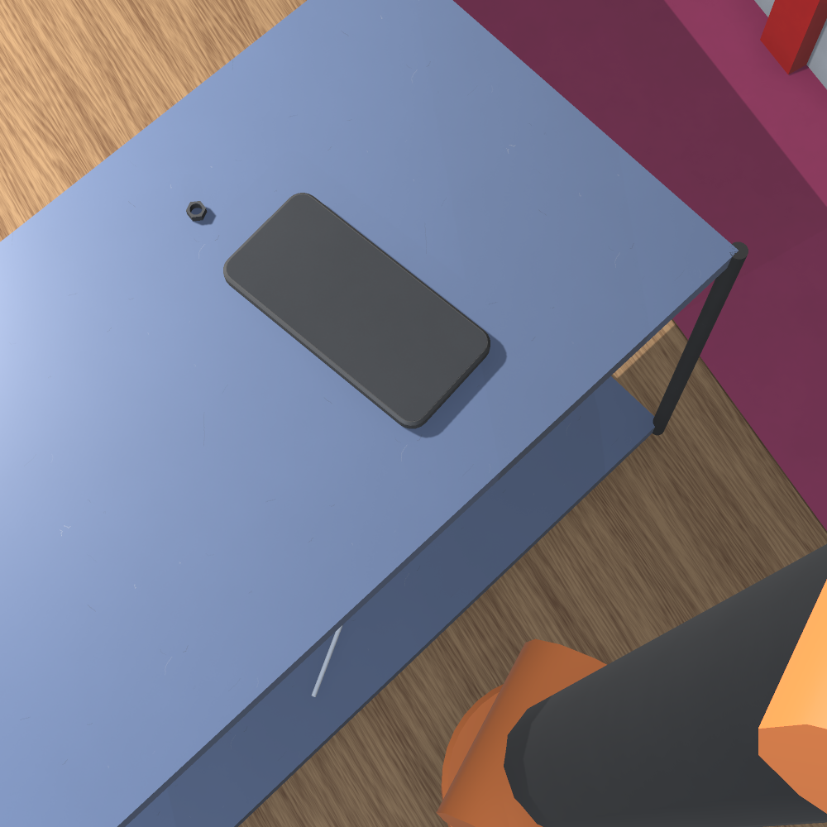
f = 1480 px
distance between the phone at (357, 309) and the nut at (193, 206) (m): 0.113
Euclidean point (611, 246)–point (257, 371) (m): 0.206
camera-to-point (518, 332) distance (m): 0.799
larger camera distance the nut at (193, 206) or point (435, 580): point (435, 580)
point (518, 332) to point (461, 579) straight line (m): 0.288
